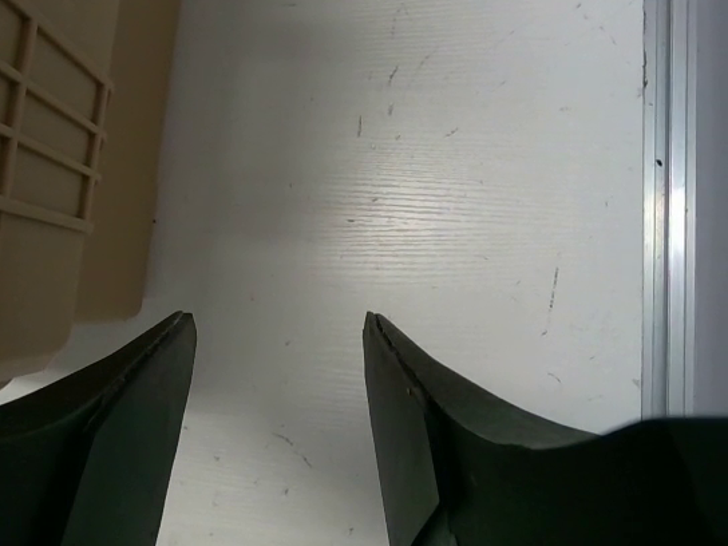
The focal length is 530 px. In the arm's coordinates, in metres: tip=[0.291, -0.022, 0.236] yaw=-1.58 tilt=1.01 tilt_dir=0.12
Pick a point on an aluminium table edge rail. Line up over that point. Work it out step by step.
Aluminium table edge rail: pixel (661, 179)
Going straight down, the gripper lands at: (351, 326)
Gap right in the image ≈ 0.205 m
Gap up in the image ≈ 0.098 m
Image right, in the arm's axes = (cos(yaw), sin(yaw)) = (cos(-1.58), sin(-1.58)) = (-0.009, -1.000)
Image up, in the arm's axes = (-sin(yaw), cos(yaw)) = (1.000, -0.009)
Move = gap right × image right + gap up × image up = 0.205 × (-0.009, -1.000) + 0.098 × (1.000, -0.009) = (0.096, -0.206) m
New position = tip + move = (0.291, -0.022) + (0.096, -0.206) = (0.387, -0.228) m
Length of the move = √(0.096² + (-0.206)²) = 0.227 m
Lined up to begin with (within 0.02 m)? 0.227 ≥ 0.02, so no
